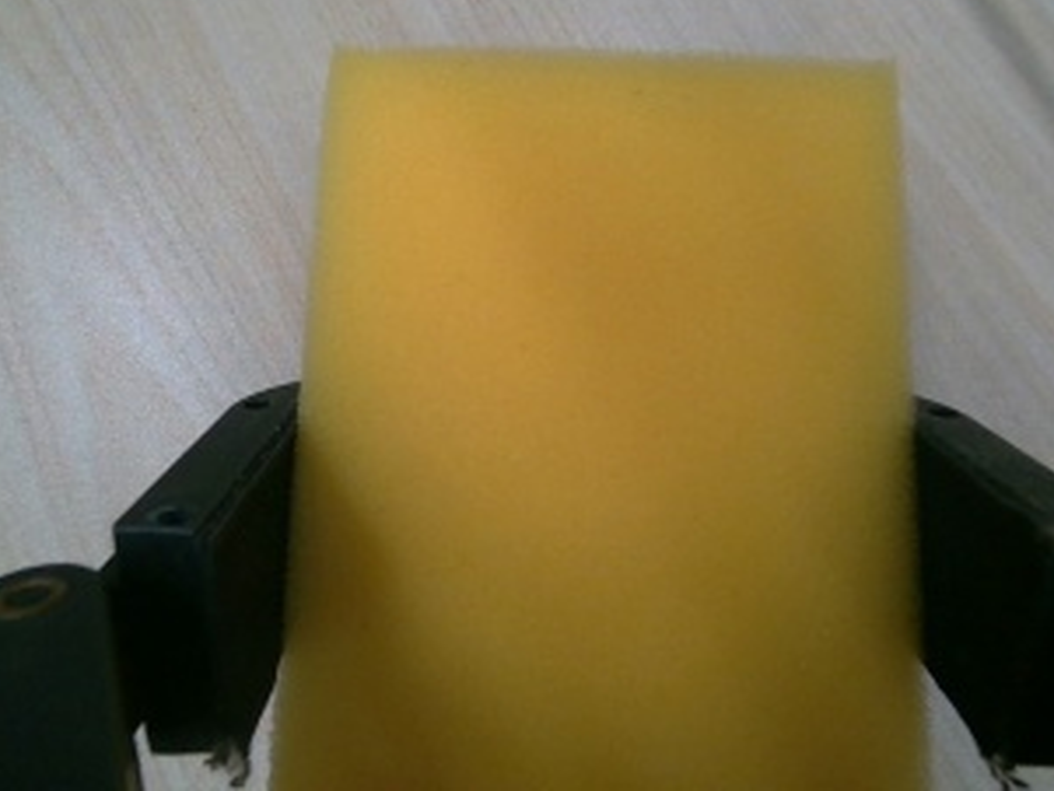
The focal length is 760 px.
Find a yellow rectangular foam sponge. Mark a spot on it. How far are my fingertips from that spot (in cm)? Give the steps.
Where the fingertips would meet: at (570, 415), depth ≈ 11.2 cm
Yellow rectangular foam sponge: at (600, 572), depth ≈ 8.0 cm
Ahead = object depth − fingertip depth = 8.0 − 11.2 = -3.2 cm
Right of the fingertips ≈ 0.1 cm
Down from the fingertips ≈ 1.5 cm
Total distance = √(ahead² + right² + down²) = √((-3.2)² + 0.1² + 1.5²) = 3.5 cm
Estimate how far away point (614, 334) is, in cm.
8.3
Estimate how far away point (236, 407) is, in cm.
8.6
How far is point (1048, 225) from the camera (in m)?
0.118
